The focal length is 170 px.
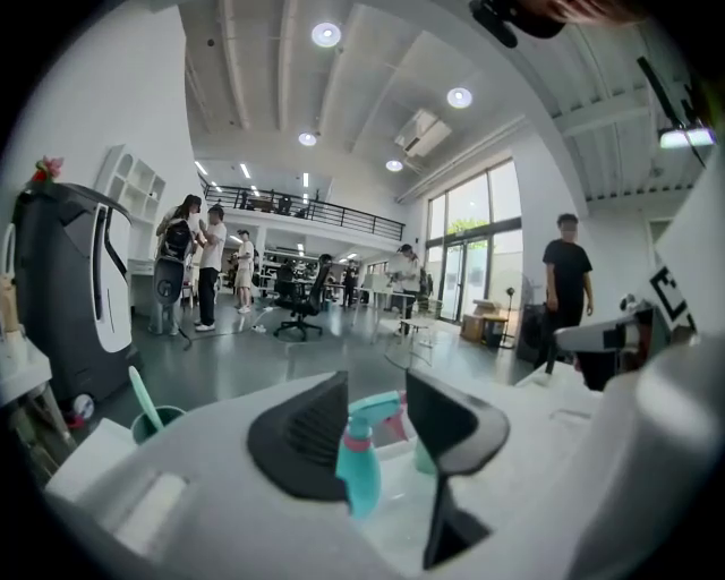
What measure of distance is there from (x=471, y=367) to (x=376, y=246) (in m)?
5.026

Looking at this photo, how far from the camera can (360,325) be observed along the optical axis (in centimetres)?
310.2

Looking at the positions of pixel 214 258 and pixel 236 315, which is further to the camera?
pixel 236 315

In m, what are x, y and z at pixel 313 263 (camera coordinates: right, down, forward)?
(-2.016, -0.749, 5.717)

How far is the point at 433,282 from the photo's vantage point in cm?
517.3

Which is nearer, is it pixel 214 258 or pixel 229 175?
pixel 214 258

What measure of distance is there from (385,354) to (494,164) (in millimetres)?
5215

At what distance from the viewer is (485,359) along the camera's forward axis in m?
1.912

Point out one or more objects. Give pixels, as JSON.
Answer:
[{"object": "spray bottle", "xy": [361, 470]}]

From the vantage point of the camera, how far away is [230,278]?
19.862 feet

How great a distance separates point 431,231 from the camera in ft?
18.609

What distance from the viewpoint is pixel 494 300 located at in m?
3.084

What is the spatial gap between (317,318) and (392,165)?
15.914 ft

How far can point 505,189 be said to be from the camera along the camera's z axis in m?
3.187

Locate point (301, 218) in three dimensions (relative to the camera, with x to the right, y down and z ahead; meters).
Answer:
(-2.327, -2.243, 5.275)

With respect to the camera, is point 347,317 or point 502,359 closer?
point 502,359

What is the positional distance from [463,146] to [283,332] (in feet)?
19.848

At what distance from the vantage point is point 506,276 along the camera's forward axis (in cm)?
288.3
